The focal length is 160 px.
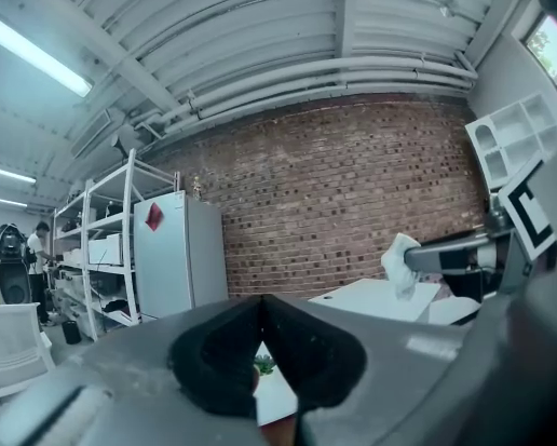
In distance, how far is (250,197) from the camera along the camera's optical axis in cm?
139.3

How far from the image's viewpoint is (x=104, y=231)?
1228mm

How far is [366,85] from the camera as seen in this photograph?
1181 millimetres

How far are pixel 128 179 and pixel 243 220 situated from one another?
0.99m

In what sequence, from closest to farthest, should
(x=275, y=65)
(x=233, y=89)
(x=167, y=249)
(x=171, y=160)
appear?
(x=167, y=249)
(x=233, y=89)
(x=275, y=65)
(x=171, y=160)

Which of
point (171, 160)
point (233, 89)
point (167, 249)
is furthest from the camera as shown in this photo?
point (171, 160)

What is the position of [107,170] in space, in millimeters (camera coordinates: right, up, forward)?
(-2620, 789, 1630)

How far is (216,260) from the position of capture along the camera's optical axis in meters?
1.18

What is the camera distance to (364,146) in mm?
1286

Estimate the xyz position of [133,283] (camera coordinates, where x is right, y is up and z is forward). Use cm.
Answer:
(-103.8, -47.1, 88.7)

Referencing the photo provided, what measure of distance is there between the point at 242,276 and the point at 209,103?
5.415 feet

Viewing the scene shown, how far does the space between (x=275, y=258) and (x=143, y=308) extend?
106.7 cm

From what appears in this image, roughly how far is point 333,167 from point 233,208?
92.9 centimetres

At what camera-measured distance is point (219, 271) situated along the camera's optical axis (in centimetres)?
120.3

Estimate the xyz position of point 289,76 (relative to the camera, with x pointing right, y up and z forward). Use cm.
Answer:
(13.3, 120.1, 105.6)

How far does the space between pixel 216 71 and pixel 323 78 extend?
1022 mm

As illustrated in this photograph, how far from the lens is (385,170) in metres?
1.25

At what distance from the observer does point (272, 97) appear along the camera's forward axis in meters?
1.26

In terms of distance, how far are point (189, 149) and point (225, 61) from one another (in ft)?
3.27

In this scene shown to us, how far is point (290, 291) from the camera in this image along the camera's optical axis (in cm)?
129.2

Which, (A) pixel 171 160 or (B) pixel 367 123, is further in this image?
(A) pixel 171 160

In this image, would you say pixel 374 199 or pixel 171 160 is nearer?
pixel 374 199

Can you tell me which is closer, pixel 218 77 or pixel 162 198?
pixel 162 198
